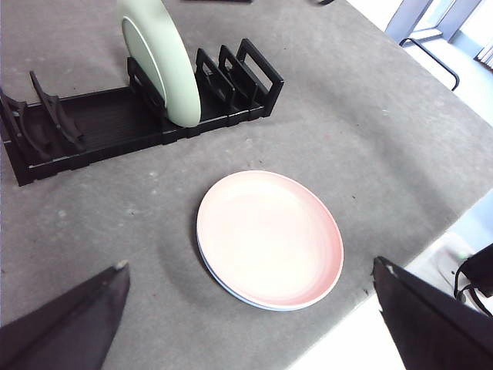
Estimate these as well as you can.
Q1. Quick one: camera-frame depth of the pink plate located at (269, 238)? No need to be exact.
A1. 0.49 metres

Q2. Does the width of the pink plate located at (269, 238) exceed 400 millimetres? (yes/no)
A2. No

